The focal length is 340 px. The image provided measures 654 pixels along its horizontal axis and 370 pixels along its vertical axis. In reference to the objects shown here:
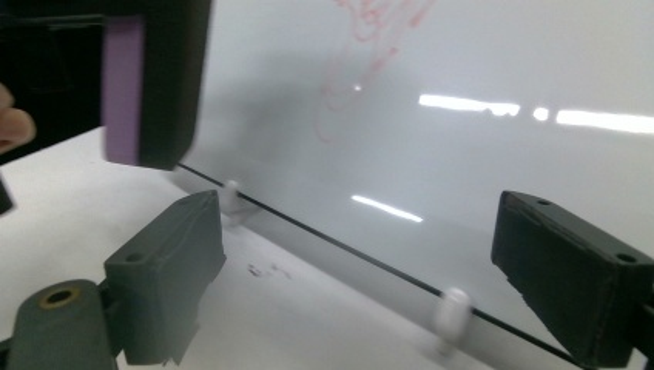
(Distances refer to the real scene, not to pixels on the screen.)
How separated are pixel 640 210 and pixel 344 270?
0.468ft

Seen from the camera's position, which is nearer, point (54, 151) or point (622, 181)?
point (622, 181)

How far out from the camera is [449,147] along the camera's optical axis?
0.162m

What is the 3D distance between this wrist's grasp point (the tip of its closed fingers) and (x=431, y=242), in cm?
6.8

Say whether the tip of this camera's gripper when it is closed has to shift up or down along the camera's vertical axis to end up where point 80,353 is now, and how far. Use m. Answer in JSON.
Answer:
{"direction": "down", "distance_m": 0.016}

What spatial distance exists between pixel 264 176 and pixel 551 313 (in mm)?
181

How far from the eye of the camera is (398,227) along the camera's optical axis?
0.562 ft

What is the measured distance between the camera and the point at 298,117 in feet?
0.714

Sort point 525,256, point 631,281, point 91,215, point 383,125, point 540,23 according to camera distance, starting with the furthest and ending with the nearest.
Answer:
1. point 91,215
2. point 383,125
3. point 540,23
4. point 525,256
5. point 631,281

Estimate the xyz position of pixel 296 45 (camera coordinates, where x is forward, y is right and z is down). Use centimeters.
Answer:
(22.6, -1.9, -9.5)

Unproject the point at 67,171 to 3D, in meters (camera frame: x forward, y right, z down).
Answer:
(0.359, -0.279, -0.015)

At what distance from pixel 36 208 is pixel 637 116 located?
1.415 feet

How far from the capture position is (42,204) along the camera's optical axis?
31.4 centimetres

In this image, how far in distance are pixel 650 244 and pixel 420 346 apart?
4.03 inches

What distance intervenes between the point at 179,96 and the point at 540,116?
147mm

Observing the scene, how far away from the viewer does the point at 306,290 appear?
0.201 meters

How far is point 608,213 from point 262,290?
174mm

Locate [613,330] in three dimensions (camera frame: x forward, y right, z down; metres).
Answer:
(0.065, 0.057, 0.028)

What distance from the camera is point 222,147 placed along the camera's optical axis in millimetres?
257

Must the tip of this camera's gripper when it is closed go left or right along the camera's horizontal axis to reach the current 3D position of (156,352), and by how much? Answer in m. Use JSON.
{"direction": "left", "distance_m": 0.043}

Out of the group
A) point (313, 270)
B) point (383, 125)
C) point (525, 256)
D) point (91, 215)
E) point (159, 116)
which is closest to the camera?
point (525, 256)

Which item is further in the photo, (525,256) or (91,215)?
(91,215)

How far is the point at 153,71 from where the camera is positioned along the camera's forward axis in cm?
11.8

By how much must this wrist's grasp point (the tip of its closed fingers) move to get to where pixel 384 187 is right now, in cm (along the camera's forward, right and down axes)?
(6.6, 2.2, -0.7)

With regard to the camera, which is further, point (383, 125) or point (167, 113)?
point (383, 125)

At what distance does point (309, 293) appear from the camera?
0.199m

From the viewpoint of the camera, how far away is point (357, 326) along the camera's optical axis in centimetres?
17.9
